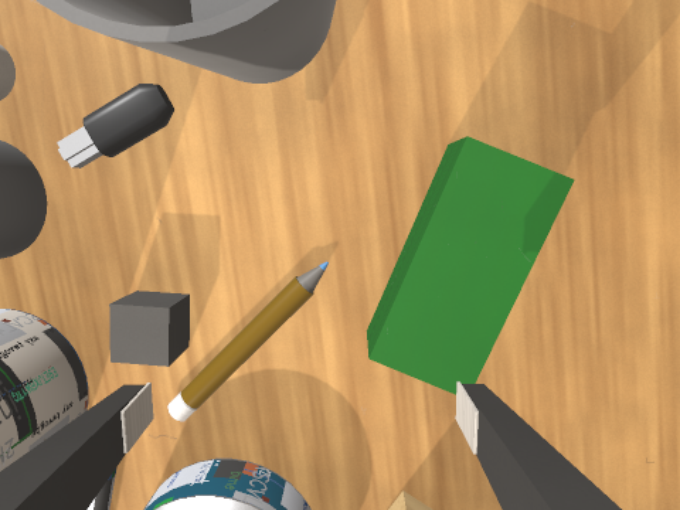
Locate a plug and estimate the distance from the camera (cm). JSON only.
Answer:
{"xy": [118, 125], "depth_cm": 18.6}

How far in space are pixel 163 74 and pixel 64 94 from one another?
4.4 centimetres

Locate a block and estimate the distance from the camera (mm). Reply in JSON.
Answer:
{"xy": [463, 264], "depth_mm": 169}

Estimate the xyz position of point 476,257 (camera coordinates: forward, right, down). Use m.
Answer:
(0.169, 0.047, 0.001)

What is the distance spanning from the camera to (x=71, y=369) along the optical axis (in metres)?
0.203

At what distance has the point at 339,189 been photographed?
7.88 inches

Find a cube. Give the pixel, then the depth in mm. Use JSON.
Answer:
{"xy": [149, 327], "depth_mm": 186}

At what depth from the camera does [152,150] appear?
20.0 centimetres

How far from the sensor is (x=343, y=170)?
0.199 meters

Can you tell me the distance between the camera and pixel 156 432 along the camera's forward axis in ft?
0.718

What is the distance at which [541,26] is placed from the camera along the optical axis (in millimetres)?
189

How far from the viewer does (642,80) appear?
0.191 metres

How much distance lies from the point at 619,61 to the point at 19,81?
24.5cm

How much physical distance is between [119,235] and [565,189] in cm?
17.9

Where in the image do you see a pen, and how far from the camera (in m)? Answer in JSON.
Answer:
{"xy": [245, 343], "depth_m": 0.200}

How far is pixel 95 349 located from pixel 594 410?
223 mm

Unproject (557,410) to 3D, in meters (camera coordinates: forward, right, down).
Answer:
(0.211, 0.094, 0.067)

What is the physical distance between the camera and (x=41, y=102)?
19.8 centimetres
